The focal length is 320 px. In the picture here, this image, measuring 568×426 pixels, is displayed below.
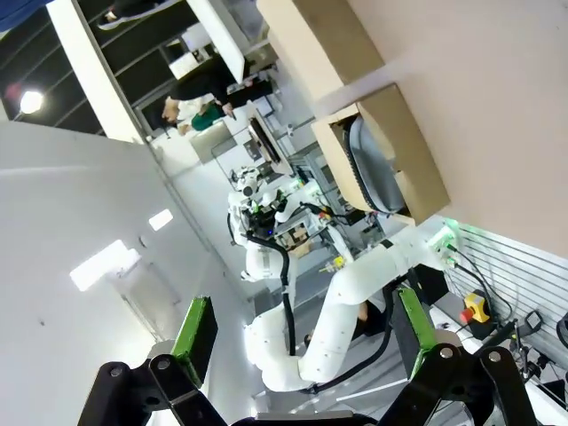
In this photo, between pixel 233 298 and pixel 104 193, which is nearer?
pixel 104 193

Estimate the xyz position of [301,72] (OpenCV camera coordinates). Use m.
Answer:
(0.036, -0.301, 0.611)

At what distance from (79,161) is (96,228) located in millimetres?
891

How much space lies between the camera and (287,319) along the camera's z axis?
1029mm

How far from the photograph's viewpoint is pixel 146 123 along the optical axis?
5.596 metres

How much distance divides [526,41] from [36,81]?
23.264ft

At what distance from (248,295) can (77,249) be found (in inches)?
165.46

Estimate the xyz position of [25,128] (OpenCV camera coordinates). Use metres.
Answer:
(-2.396, -0.857, 2.220)

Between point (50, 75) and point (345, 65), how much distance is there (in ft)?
21.854

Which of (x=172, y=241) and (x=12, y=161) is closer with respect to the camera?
(x=12, y=161)

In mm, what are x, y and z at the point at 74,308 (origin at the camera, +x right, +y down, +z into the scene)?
(-1490, 625, 1907)

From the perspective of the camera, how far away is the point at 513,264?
2.084ft

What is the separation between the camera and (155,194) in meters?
4.839

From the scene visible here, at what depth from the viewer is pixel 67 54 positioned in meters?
4.610

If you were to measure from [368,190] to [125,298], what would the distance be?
2.614 meters

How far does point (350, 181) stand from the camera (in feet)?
2.471

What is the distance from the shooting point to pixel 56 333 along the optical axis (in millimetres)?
1617

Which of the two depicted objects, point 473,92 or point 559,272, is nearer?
point 473,92

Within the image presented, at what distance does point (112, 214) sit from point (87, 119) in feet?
10.258

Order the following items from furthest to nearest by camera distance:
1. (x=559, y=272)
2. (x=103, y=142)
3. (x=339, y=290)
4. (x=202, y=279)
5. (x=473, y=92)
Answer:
(x=202, y=279), (x=103, y=142), (x=339, y=290), (x=559, y=272), (x=473, y=92)

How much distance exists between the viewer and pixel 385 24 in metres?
0.406

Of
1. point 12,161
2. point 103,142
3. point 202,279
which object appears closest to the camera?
point 12,161

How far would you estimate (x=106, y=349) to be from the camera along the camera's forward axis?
1975mm
